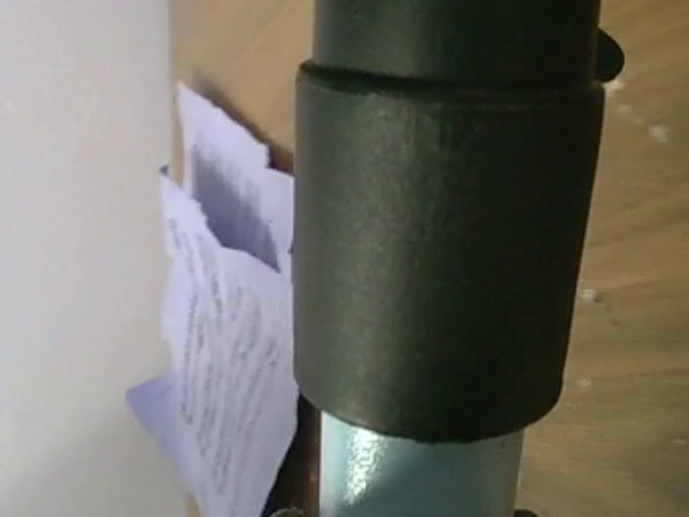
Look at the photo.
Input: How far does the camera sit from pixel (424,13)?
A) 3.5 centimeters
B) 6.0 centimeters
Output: B)
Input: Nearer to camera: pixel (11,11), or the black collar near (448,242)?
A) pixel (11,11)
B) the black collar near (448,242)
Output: B)
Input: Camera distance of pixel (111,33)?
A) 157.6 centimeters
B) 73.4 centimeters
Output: B)
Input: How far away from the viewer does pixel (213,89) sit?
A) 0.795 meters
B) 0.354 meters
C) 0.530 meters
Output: C)
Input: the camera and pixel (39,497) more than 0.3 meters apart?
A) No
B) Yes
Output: B)
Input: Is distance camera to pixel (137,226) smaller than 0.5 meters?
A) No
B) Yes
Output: A)
